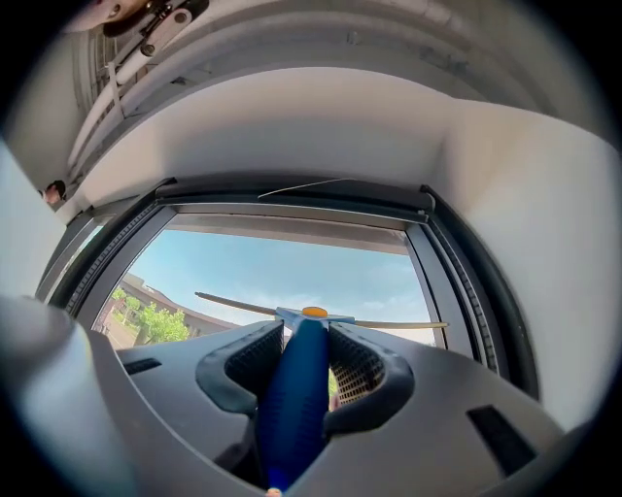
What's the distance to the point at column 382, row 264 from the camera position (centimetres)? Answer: 34.7
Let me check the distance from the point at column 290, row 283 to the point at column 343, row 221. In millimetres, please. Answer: 207
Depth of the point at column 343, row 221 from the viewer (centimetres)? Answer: 36.9
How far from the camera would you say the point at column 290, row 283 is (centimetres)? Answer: 34.1
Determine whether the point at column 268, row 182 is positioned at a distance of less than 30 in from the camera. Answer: yes
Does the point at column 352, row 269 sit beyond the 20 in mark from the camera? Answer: no
